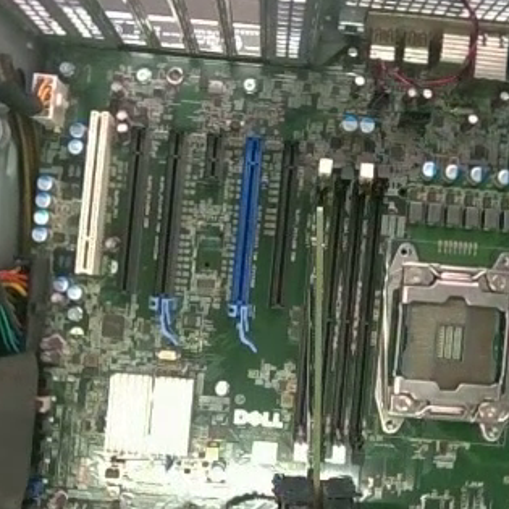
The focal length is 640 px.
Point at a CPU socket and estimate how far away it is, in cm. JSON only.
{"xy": [448, 349], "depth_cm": 34.4}
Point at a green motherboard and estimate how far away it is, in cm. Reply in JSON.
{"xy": [193, 168], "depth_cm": 34.7}
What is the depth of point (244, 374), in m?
0.344
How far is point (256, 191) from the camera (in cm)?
34.2
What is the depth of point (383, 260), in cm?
34.7
